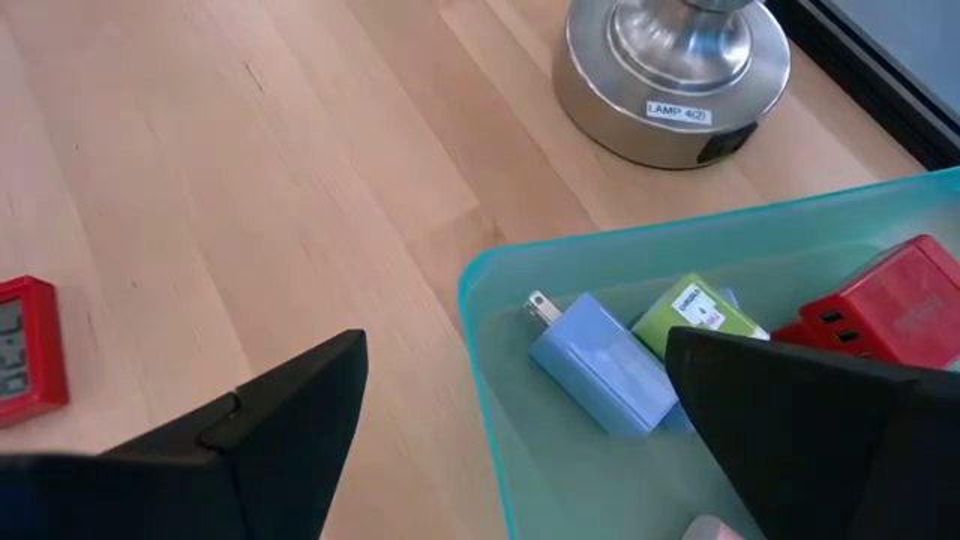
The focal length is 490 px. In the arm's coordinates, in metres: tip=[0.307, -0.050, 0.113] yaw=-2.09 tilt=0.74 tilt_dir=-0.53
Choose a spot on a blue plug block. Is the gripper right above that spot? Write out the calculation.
Blue plug block: pixel (608, 362)
Going straight down, the gripper lands at: (497, 410)
Error right in the image ≈ 0.042 m
Error up in the image ≈ 0.014 m
Image right, in the arm's axes = (cos(yaw), sin(yaw)) = (cos(-2.09), sin(-2.09)) = (-0.496, -0.868)
Image up, in the arm's axes = (-sin(yaw), cos(yaw)) = (0.868, -0.496)
Move = error right × image right + error up × image up = 0.042 × (-0.496, -0.868) + 0.014 × (0.868, -0.496) = (-0.009, -0.043) m
Goal = tip + move = (0.307, -0.050) + (-0.009, -0.043) = (0.298, -0.093) m
Distance to move = √((-0.009)² + (-0.043)²) = 0.044 m
Lined up (within 0.02 m)? 0.044 ≥ 0.02, so no
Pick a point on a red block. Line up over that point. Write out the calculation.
Red block: pixel (885, 308)
Going straight down, the gripper lands at: (497, 410)
Error right in the image ≈ 0.155 m
Error up in the image ≈ 0.035 m
Image right, in the arm's axes = (cos(yaw), sin(yaw)) = (cos(-2.09), sin(-2.09)) = (-0.496, -0.868)
Image up, in the arm's axes = (-sin(yaw), cos(yaw)) = (0.868, -0.496)
Move = error right × image right + error up × image up = 0.155 × (-0.496, -0.868) + 0.035 × (0.868, -0.496) = (-0.046, -0.152) m
Goal = tip + move = (0.307, -0.050) + (-0.046, -0.152) = (0.261, -0.202) m
Distance to move = √((-0.046)² + (-0.152)²) = 0.159 m
Lined up before moving (within 0.02 m)? 0.159 ≥ 0.02, so no
